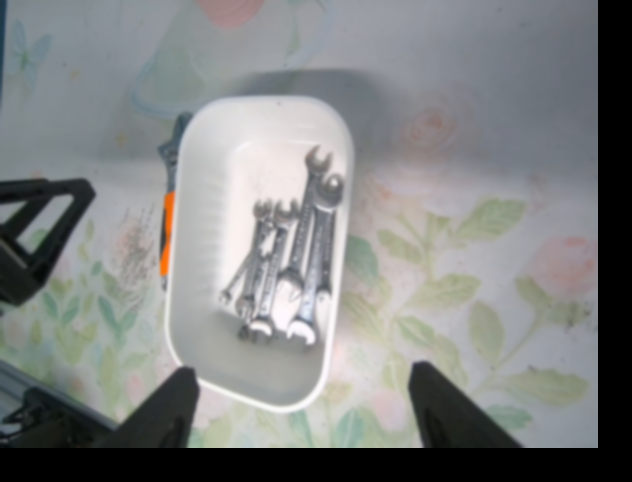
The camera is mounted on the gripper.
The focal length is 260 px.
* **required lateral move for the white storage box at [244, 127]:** left
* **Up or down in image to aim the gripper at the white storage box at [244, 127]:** up
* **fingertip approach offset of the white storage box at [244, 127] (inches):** 8.7
